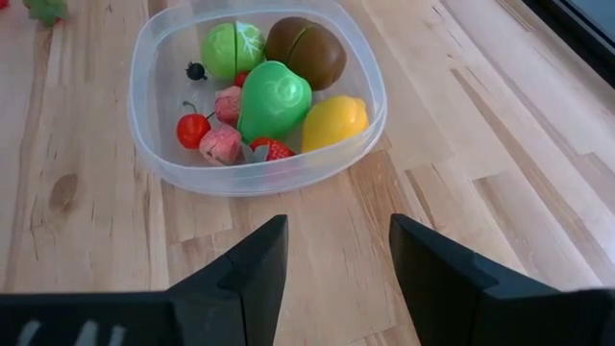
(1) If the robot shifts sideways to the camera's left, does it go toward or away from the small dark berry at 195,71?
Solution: toward
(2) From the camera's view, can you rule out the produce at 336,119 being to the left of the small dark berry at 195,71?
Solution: yes
